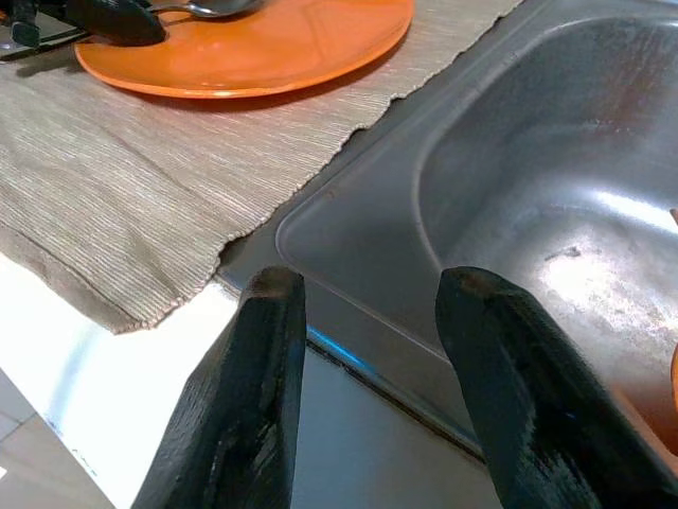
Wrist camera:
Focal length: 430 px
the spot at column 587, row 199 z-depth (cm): 41.2
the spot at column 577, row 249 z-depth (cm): 39.5
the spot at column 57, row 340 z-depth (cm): 14.5
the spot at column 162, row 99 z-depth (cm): 23.7
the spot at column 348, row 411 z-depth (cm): 12.2
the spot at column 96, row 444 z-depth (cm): 12.3
